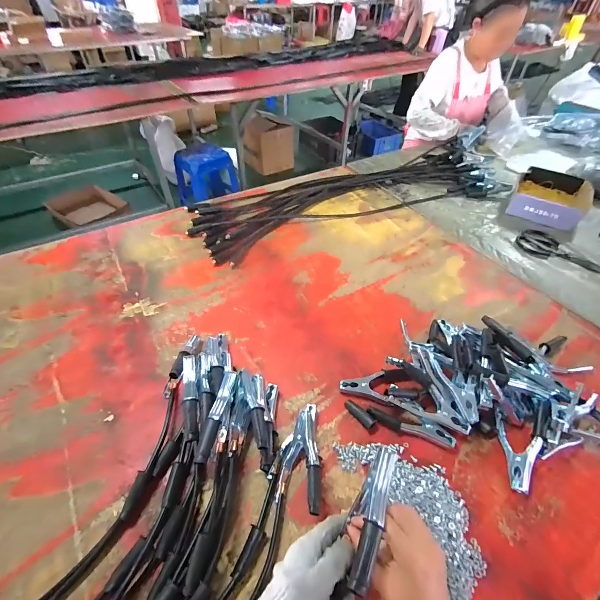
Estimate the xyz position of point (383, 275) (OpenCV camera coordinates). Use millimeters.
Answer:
(224, -66, 849)

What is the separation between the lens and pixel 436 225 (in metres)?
1.028

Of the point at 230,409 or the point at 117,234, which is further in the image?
the point at 117,234

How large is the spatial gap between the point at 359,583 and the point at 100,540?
37.6 centimetres

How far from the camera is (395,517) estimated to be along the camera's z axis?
0.351 metres

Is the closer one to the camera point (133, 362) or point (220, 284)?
point (133, 362)

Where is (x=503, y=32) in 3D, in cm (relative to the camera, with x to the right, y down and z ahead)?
(81.3, -106.7, 128.6)

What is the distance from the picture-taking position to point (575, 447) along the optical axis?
0.540 metres

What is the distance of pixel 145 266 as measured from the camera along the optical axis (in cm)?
89.2

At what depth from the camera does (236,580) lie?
40.7 centimetres

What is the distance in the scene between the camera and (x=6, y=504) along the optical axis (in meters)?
0.467

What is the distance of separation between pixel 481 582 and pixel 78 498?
59.2 cm

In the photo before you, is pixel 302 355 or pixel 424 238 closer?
pixel 302 355

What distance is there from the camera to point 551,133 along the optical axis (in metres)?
1.598

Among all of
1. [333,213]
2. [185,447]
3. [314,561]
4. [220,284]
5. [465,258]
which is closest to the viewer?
[314,561]

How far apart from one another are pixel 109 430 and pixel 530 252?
1.176m

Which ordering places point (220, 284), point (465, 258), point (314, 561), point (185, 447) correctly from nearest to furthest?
point (314, 561) < point (185, 447) < point (220, 284) < point (465, 258)

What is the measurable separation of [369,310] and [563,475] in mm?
438

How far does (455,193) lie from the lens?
1160mm

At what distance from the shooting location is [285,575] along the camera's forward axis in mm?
334

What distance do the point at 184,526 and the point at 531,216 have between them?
1.242m

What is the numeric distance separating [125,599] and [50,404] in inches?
14.58

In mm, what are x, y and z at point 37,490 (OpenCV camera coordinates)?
(-405, 294, 485)
